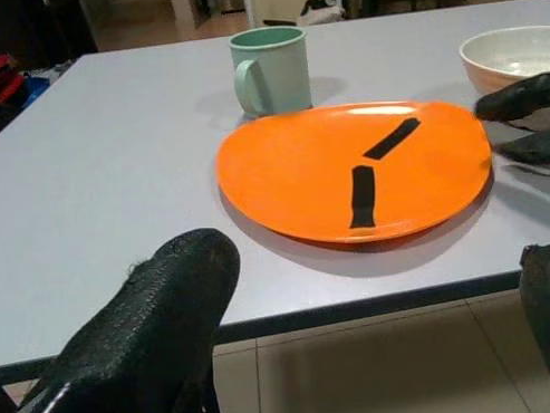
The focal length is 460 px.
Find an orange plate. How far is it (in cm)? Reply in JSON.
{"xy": [359, 173], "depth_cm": 36.8}
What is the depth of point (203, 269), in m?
0.080
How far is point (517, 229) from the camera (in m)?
0.295
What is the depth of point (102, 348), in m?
0.060
